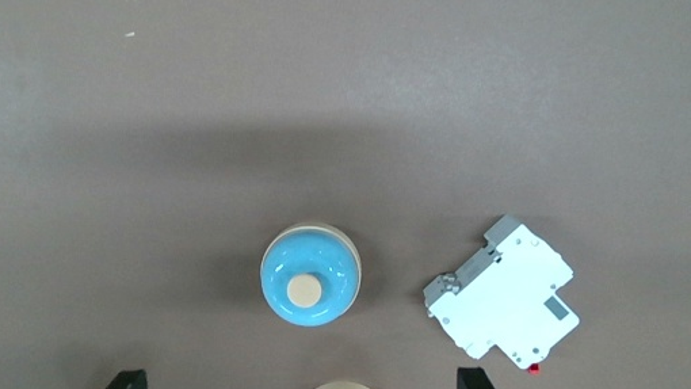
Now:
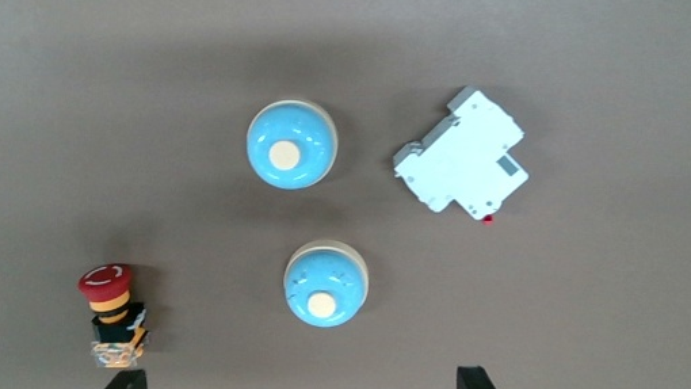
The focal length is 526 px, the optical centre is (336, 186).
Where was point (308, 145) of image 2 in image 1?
[330, 279]
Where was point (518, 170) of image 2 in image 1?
[568, 313]
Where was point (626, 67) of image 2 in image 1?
[679, 198]
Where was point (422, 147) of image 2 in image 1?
[458, 283]
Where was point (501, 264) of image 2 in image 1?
out of view
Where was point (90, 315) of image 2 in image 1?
out of view
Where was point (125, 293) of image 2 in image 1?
out of view
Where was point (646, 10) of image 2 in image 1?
out of view
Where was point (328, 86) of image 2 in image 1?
[353, 210]
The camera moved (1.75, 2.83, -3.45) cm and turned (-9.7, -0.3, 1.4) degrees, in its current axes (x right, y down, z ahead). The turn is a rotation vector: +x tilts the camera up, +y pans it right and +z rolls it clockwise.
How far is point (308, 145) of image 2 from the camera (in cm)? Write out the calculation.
Same point in image 1: (330, 279)
Lens distortion: small
Corrected for the turn = (330, 279) rotated by (9.7, 0.3, -1.4) degrees = (334, 189)
Parallax in y = 189 − 145 = 44 px
Pixels from centre = 189 − 186 = 3 px
Depth = (focal length × move down − pixels from centre × move ahead) / parallax = (526 × 2.83 − 3 × (-3.45)) / 44 = (1488.58 − (-10.35)) / 44 = 1498.93 / 44 = 34.1 cm
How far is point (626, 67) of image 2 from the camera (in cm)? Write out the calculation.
Same point in image 1: (679, 198)
Lens distortion: small
Corrected for the turn = (679, 198) rotated by (9.7, 0.3, -1.4) degrees = (686, 100)
Parallax in x = 686 − 626 = 60 px
Pixels from centre = 686 − 336 = 350 px
Depth = (focal length × move right − pixels from centre × move ahead) / parallax = (526 × 1.75 − 350 × (-3.45)) / 60 = (920.5 − (-1207.5)) / 60 = 2128 / 60 = 35.5 cm
